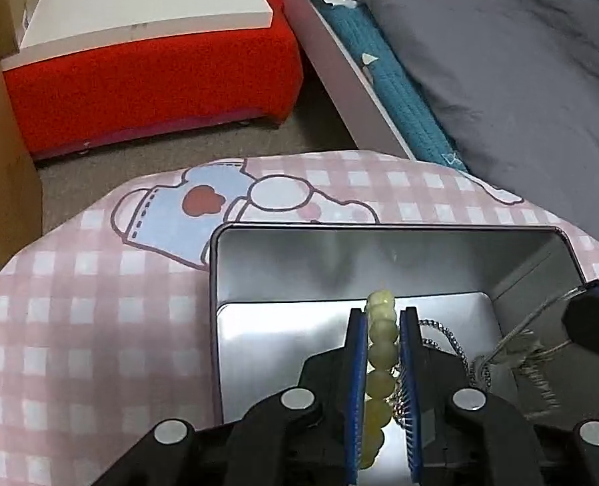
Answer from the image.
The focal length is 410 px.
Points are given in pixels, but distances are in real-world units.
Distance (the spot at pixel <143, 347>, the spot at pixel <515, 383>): 17.6 cm
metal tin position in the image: <273, 338>
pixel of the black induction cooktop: not visible
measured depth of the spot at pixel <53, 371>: 15.1 cm
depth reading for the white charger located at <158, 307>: not in the image
